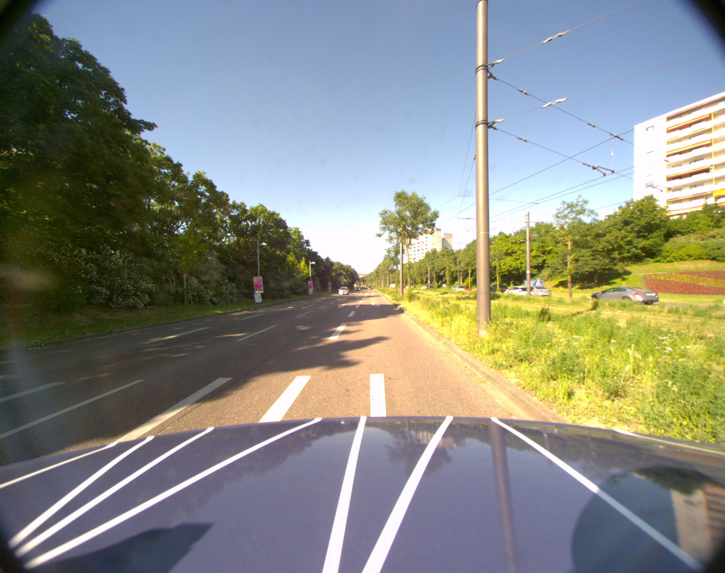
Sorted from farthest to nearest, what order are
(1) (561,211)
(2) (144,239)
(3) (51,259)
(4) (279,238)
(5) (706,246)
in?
(5) (706,246)
(4) (279,238)
(1) (561,211)
(2) (144,239)
(3) (51,259)

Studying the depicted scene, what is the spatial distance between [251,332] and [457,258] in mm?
44916

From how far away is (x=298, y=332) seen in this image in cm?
989

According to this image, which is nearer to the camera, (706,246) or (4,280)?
(4,280)

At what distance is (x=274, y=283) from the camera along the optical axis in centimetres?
3573

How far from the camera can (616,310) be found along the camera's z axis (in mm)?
13505

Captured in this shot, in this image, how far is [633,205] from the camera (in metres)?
35.9

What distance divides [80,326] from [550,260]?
56600 millimetres

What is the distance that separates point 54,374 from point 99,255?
577 inches

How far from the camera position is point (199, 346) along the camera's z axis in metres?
7.86

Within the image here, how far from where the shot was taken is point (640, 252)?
34.8 m

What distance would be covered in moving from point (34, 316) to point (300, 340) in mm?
12138

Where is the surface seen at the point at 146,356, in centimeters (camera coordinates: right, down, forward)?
(-588, 181, 690)

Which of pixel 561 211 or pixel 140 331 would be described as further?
pixel 561 211

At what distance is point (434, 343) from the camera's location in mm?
7216

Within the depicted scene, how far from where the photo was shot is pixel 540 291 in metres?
27.7

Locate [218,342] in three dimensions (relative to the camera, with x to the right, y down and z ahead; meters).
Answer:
(-4.83, 1.76, 8.47)

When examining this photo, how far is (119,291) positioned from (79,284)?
1532 millimetres

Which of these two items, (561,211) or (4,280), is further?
(561,211)

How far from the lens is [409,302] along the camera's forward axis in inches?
746

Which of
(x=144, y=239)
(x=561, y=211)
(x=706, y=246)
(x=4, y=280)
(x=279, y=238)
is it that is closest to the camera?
(x=4, y=280)

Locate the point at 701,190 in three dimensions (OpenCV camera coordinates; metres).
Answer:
(73.04, -21.37, 55.06)

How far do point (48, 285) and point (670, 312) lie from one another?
28.7 metres
